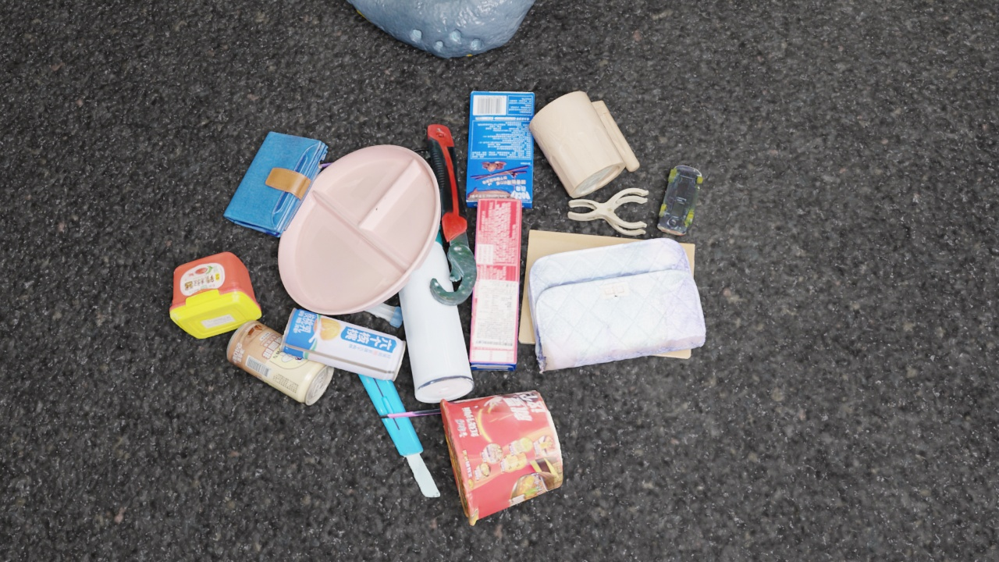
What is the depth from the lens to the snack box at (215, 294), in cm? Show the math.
Opposite edges: (169, 311), (252, 283)
Real span across the view ~ 10.6 cm
Apparent span = sqrt((252 - 169)**2 + (311 - 283)**2) = 88 px
Focal length ~ 720 px
Distance from the camera = focal length * real span / apparent span = 720 * 10.6 / 88 = 86.7 cm
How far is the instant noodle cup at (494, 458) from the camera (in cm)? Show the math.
Opposite edges: (444, 401), (474, 525)
Real span across the view ~ 14.0 cm
Apparent span = sqrt((474 - 444)**2 + (525 - 401)**2) = 128 px
Distance from the camera = focal length * real span / apparent span = 720 * 14.0 / 128 = 78.8 cm
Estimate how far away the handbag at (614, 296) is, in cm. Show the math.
Opposite edges: (524, 301), (700, 301)
Real span across the view ~ 20.7 cm
Apparent span = 700 - 524 = 176 px
Distance from the camera = focal length * real span / apparent span = 720 * 20.7 / 176 = 84.7 cm
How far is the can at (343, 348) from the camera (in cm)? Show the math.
Opposite edges: (285, 328), (401, 362)
Real span across the view ~ 14.0 cm
Apparent span = sqrt((401 - 285)**2 + (362 - 328)**2) = 121 px
Distance from the camera = focal length * real span / apparent span = 720 * 14.0 / 121 = 83.3 cm
